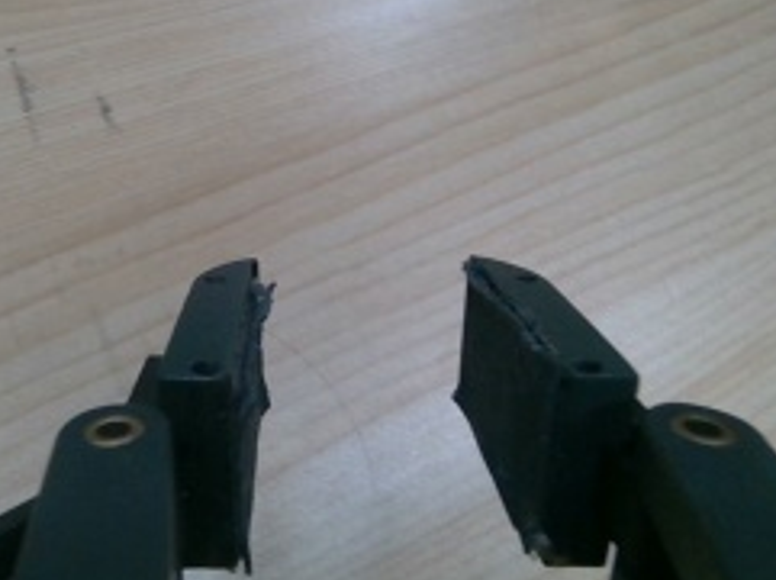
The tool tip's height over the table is 5 centimetres.
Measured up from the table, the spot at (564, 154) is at 0 centimetres.
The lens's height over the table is 15 centimetres.
